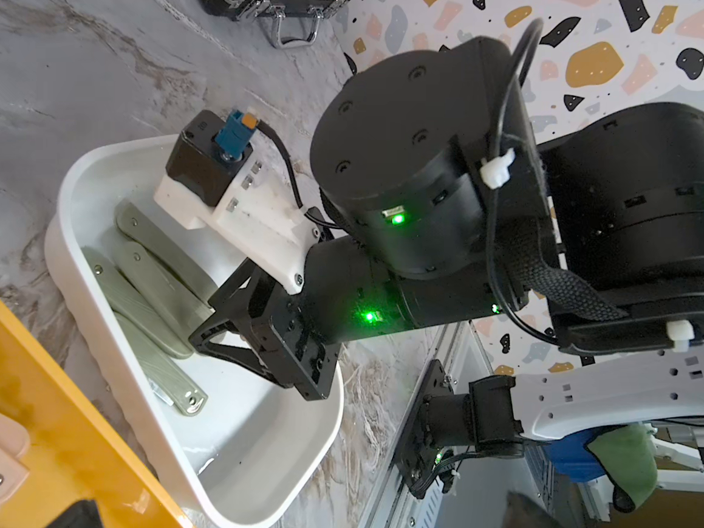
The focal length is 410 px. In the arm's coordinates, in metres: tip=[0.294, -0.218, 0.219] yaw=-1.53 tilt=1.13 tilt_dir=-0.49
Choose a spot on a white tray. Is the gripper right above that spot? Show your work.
White tray: pixel (232, 459)
Spot straight below the gripper: (27, 500)
Offset right in the image ≈ 0.139 m
Offset up in the image ≈ 0.024 m
Image right, in the arm's axes = (cos(yaw), sin(yaw)) = (cos(-1.53), sin(-1.53)) = (0.041, -0.999)
Image up, in the arm's axes = (-sin(yaw), cos(yaw)) = (0.999, 0.041)
Move = offset right × image right + offset up × image up = 0.139 × (0.041, -0.999) + 0.024 × (0.999, 0.041) = (0.030, -0.138) m
Target = tip + move = (0.294, -0.218) + (0.030, -0.138) = (0.324, -0.356) m
Distance to move = √(0.030² + (-0.138)²) = 0.141 m
Lined up (within 0.02 m)? 0.141 ≥ 0.02, so no
